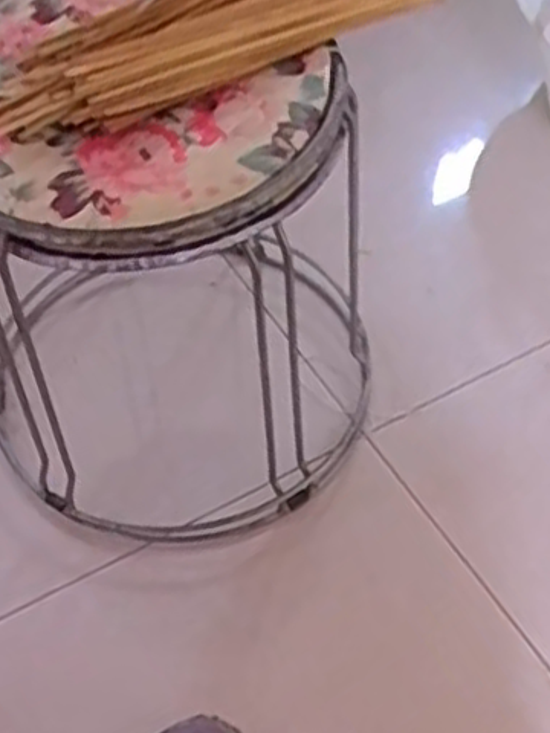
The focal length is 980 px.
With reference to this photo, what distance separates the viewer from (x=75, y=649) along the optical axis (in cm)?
78.1

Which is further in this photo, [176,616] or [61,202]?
[176,616]

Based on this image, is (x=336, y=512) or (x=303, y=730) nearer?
(x=303, y=730)

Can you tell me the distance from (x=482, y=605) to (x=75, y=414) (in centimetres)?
47.5

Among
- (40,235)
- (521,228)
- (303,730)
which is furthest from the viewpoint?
(521,228)

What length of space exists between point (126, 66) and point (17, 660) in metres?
0.471

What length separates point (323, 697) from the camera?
756 millimetres

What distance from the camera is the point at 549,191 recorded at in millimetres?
1124

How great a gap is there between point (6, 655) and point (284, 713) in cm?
23.2

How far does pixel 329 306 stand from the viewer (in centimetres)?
102.6

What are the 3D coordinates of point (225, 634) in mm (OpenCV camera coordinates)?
(-41, 221, 792)

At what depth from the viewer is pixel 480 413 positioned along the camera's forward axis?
0.927 metres

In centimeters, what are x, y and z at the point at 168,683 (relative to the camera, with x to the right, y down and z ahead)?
(-8.5, 25.4, 76.4)

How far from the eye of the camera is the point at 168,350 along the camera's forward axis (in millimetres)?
1046

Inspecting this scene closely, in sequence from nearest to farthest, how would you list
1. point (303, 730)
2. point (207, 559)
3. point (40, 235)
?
1. point (40, 235)
2. point (303, 730)
3. point (207, 559)

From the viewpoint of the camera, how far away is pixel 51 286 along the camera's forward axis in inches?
39.67

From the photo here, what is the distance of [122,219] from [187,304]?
43.8cm

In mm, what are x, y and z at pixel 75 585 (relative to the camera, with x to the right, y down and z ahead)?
(-169, 186, 810)

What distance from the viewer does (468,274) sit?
1056 millimetres

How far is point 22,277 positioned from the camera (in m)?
0.972

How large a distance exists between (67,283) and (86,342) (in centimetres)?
7.7

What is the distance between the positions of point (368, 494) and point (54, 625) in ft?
0.964

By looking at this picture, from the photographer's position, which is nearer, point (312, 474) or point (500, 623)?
point (500, 623)
